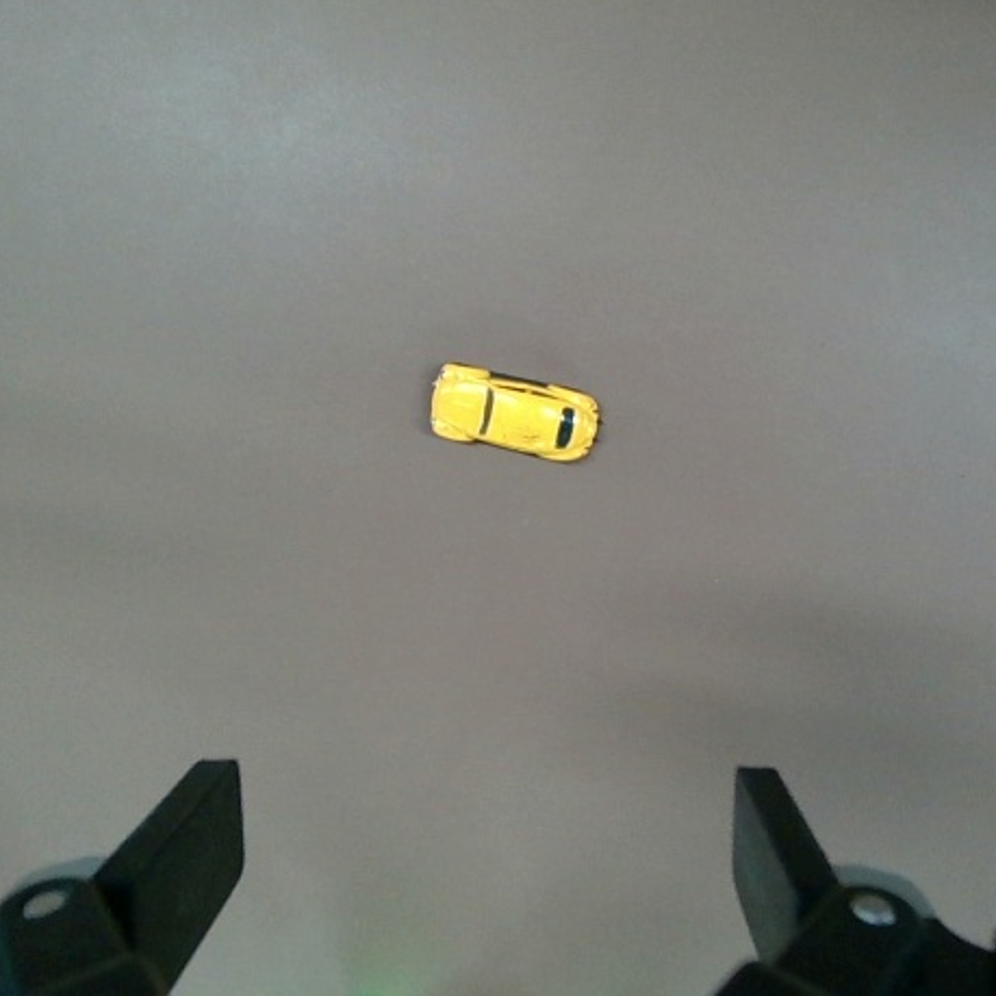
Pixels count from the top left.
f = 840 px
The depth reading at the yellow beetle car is 523 mm.
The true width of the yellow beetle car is 43 mm.
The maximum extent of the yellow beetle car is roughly 106 mm.
